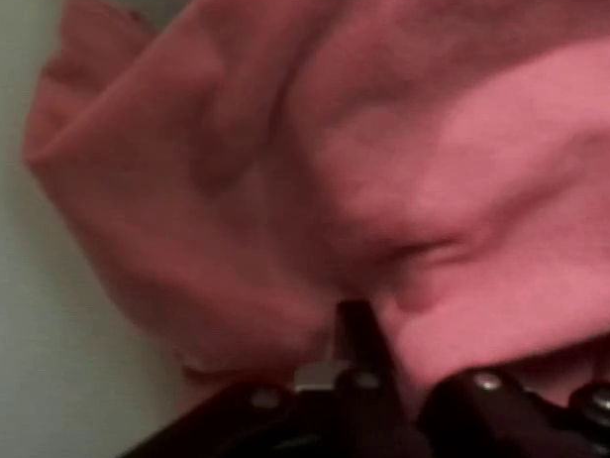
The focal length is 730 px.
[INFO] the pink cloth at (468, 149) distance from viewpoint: 14.0 cm
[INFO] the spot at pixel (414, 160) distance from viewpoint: 14.1 cm
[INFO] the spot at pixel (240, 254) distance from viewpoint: 15.0 cm
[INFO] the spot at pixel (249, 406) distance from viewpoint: 11.6 cm
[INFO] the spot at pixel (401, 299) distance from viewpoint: 14.6 cm
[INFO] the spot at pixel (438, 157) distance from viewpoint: 14.1 cm
